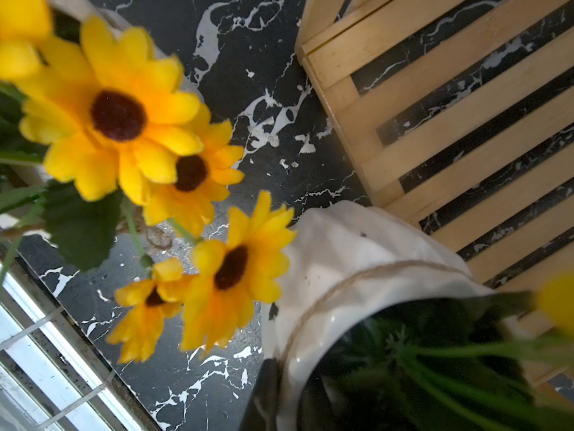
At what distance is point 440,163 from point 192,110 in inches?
6.44

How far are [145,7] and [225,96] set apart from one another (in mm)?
63

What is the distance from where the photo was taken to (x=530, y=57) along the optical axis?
165mm

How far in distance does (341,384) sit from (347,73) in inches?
5.71

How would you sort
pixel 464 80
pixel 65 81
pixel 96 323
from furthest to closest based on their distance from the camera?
pixel 96 323 → pixel 464 80 → pixel 65 81

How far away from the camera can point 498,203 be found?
0.180m

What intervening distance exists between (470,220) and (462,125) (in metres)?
0.058

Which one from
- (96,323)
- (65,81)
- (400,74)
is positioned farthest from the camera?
(96,323)

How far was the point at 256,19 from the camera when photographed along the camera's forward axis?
0.553 feet

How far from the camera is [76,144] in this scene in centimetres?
6.4

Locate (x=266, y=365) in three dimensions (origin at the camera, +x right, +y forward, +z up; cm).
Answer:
(-0.7, 8.8, -4.4)

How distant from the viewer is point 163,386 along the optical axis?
0.216 meters

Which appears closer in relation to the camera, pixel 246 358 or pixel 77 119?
pixel 77 119

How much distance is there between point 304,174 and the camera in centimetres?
19.0

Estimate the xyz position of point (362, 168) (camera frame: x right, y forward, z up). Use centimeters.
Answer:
(4.7, 17.1, 2.7)

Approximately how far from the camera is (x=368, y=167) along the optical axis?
0.560 feet

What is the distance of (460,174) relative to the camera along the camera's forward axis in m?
0.174

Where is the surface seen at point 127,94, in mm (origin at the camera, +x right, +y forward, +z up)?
(-38, 68, 27)

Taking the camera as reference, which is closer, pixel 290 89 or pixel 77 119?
pixel 77 119

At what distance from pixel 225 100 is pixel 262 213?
0.439 ft

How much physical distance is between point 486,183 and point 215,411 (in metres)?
0.258

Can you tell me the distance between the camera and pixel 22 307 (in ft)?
0.647

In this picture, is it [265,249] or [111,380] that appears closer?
[265,249]
